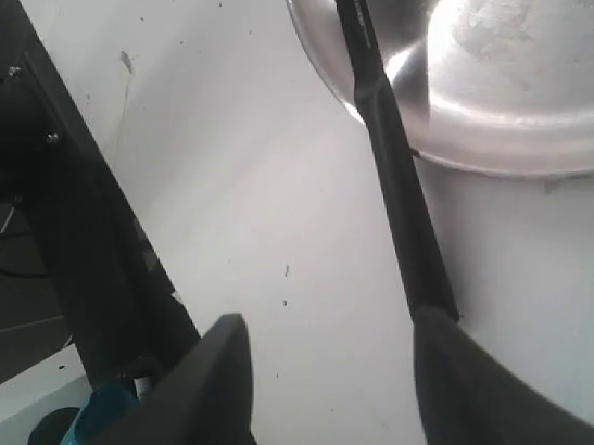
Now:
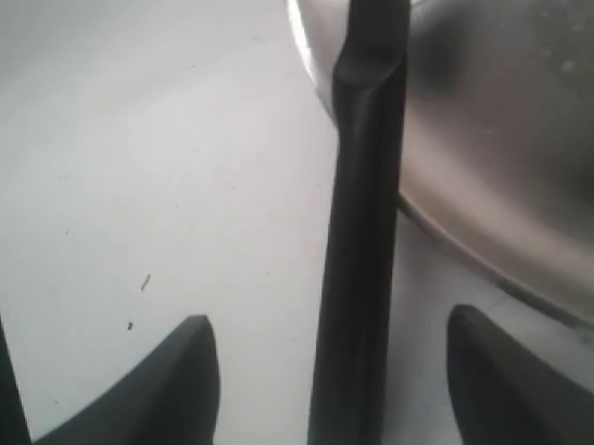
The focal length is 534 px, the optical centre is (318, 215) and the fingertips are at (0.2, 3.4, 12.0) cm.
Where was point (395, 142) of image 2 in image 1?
[400, 118]
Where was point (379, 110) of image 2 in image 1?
[384, 104]
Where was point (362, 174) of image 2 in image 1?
[385, 139]
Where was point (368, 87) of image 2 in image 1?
[373, 96]
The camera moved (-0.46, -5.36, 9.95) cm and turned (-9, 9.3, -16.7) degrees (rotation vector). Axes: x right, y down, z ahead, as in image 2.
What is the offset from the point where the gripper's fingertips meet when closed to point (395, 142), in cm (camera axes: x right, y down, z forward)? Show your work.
Match in image 1: (400, 118)
Lens distortion: small
Without the rotation = (400, 118) rotated by (9, -9.3, 16.7) degrees = (352, 48)
Disparity in y = 48 − 142 = -94 px
Pixels from centre = 48 − 215 = -167 px
Depth = (focal length × move down − pixels from centre × move ahead) / disparity = (534 × (-5.36) − (-167) × 9.95) / (-94) = (-2862.24 − (-1661.65)) / (-94) = -1200.59 / (-94) = 12.8 cm
Right of the camera = (x − centre x) × depth / focal length = (395 − 318) × 12.8 / 534 = 1.8 cm
Down from the camera = (y − centre y) × depth / focal length = (142 − 215) × 12.8 / 534 = -1.7 cm
Offset = (right, down, depth) − fingertips = (1.8, -1.7, 12.8) − (0.2, 3.4, 12.0) = (1.6, -5.1, 0.8) cm
Between the fingers? no
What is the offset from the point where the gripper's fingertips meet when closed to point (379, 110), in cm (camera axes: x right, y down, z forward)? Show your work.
Match in image 1: (384, 104)
Lens distortion: small
Without the rotation = (384, 104) rotated by (9, -9.3, 16.7) degrees = (341, 28)
Disparity in y = 28 − 110 = -82 px
Pixels from centre = 28 − 215 = -187 px
Depth = (focal length × move down − pixels from centre × move ahead) / disparity = (534 × (-5.36) − (-187) × 9.95) / (-82) = (-2862.24 − (-1860.65)) / (-82) = -1001.59 / (-82) = 12.2 cm
Right of the camera = (x − centre x) × depth / focal length = (379 − 318) × 12.2 / 534 = 1.4 cm
Down from the camera = (y − centre y) × depth / focal length = (110 − 215) × 12.2 / 534 = -2.4 cm
Offset = (right, down, depth) − fingertips = (1.4, -2.4, 12.2) − (0.2, 3.4, 12.0) = (1.2, -5.8, 0.2) cm
Between the fingers? no
